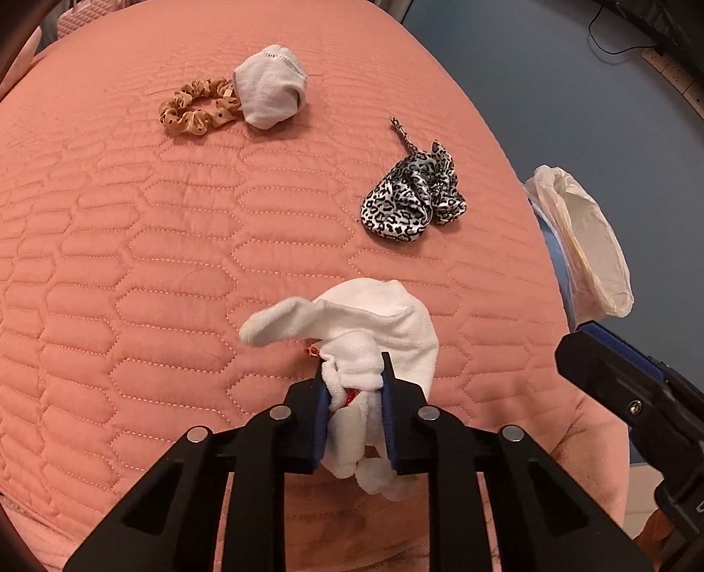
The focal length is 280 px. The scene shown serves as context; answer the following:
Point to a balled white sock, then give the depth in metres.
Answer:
(270, 92), 0.148 metres

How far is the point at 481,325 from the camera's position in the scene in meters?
0.164

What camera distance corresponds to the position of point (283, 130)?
7.07 inches

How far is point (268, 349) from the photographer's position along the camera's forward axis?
0.123m

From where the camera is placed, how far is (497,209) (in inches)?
8.68

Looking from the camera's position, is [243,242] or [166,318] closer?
[166,318]

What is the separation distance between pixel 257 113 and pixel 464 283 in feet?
0.594

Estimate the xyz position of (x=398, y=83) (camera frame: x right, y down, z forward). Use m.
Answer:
(0.055, -0.246, 0.266)

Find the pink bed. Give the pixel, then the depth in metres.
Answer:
[126, 265], 0.114 metres

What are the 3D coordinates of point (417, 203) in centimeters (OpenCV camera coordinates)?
(4.0, -5.0, 16.1)

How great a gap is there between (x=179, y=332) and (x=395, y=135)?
0.218 metres

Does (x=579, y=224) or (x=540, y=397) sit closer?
(x=540, y=397)

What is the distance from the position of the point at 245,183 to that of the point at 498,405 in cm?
21.2

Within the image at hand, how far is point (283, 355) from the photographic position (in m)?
0.124

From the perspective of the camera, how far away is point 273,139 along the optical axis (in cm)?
17.3

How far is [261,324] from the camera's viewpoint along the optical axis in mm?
91

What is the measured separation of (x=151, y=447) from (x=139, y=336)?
2.13 inches

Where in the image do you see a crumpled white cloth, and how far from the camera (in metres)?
(378, 324), 0.122 metres

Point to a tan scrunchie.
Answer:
[193, 110]

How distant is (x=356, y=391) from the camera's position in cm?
10.2

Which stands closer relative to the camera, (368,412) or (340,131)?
(368,412)
